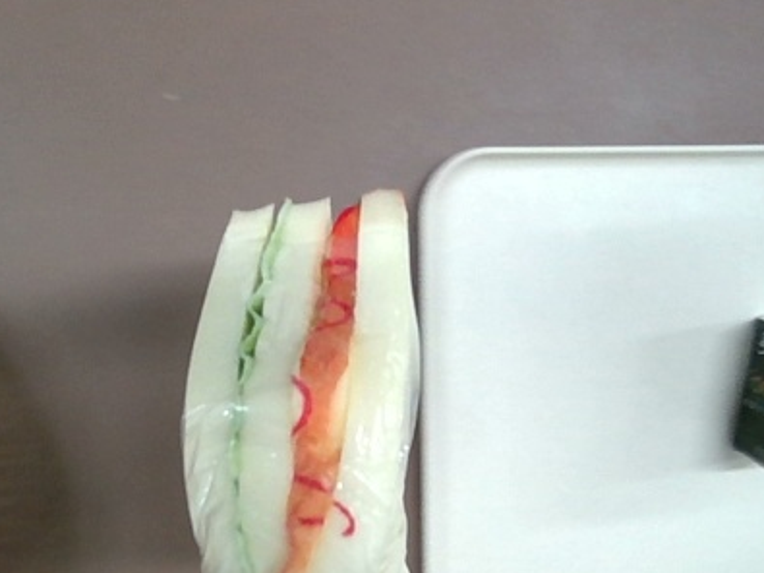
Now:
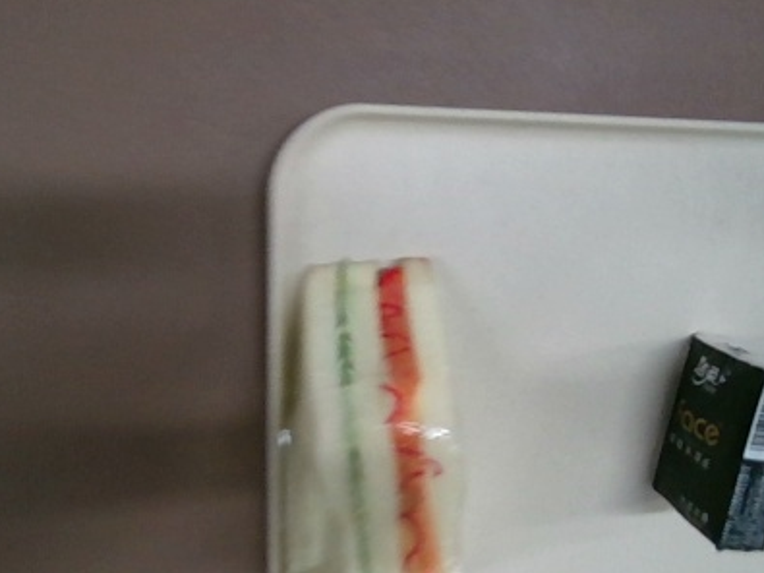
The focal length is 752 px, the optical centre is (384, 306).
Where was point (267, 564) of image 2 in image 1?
[419, 512]
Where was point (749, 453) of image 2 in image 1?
out of view
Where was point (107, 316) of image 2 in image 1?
hidden
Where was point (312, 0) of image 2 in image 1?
[445, 75]
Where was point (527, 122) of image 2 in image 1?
[611, 155]
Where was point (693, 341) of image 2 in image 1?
[758, 322]
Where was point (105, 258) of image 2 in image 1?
hidden
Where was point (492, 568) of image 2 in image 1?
[601, 517]
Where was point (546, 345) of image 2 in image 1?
[636, 329]
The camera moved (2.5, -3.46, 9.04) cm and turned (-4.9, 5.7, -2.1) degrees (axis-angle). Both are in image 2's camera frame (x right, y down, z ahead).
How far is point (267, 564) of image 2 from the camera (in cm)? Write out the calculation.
Same point in image 1: (419, 512)
Lens distortion: small
Corrected for the turn = (419, 512) rotated by (4.9, -5.7, 2.1) degrees = (338, 444)
Disparity in y = 444 - 564 = -120 px
Pixels from centre = 444 - 306 = 138 px
Depth = (focal length × move down - pixels from centre × move ahead) / disparity = (752 × (-3.46) - 138 × 9.04) / (-120) = (-2601.92 - 1247.52) / (-120) = -3849.44 / (-120) = 32.1 cm
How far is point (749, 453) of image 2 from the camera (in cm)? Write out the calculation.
Same point in image 1: out of view, so can't triangulate
Depth by eye ≈ 27.3 cm
